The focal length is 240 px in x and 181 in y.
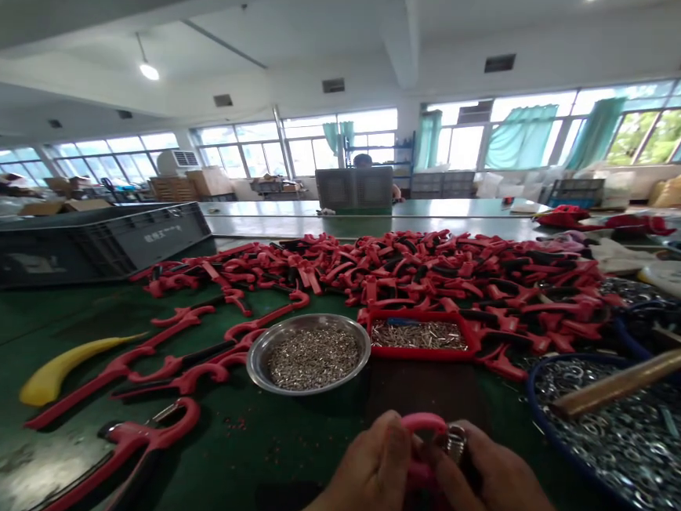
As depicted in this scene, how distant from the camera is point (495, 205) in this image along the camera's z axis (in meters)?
4.92

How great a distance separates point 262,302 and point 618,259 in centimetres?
97.0

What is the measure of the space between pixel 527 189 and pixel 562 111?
1816 mm

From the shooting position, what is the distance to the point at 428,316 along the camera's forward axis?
45.2cm

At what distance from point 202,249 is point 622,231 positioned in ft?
6.01

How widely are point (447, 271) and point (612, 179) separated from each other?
668.8 centimetres

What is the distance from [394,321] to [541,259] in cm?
45.2

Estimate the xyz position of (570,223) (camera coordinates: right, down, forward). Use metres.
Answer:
(1.123, -0.203, 1.113)

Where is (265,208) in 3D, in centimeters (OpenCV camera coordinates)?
(-220.3, -184.4, 757.9)

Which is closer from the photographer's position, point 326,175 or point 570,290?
point 570,290

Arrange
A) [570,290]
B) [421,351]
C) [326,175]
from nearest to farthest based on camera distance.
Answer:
[421,351], [570,290], [326,175]

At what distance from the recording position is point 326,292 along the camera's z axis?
0.61 meters

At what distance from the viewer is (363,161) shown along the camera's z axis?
2.45 metres

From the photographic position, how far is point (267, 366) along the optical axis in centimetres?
38.4

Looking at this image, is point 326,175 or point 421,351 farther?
point 326,175

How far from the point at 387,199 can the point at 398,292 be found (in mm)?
1672

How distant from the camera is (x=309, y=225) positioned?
7.57 meters

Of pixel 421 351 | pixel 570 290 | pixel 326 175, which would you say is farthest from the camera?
pixel 326 175

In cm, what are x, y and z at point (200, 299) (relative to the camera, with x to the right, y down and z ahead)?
(-36.3, 15.4, 65.8)

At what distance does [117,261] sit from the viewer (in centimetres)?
79.2

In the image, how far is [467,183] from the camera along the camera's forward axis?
511.1 centimetres

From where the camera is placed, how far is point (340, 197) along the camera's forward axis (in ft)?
6.50

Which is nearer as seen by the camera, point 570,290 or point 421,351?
point 421,351
